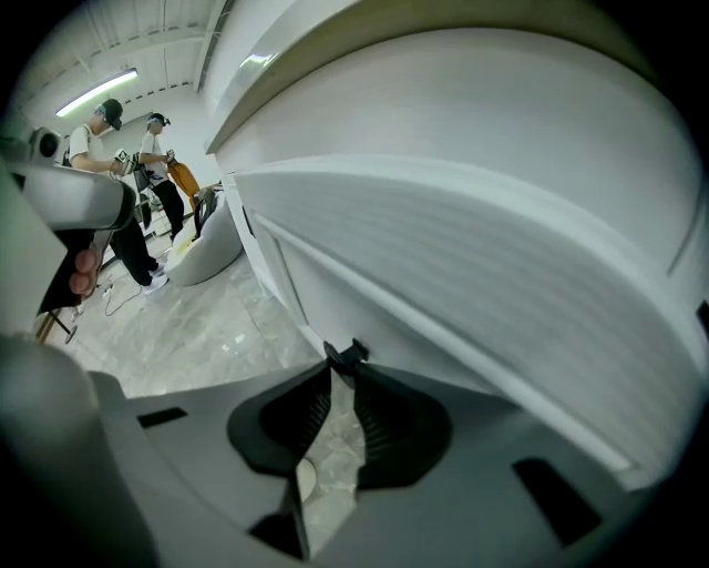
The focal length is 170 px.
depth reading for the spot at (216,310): 0.882 m
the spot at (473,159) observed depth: 0.066 m
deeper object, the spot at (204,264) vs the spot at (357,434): the spot at (204,264)
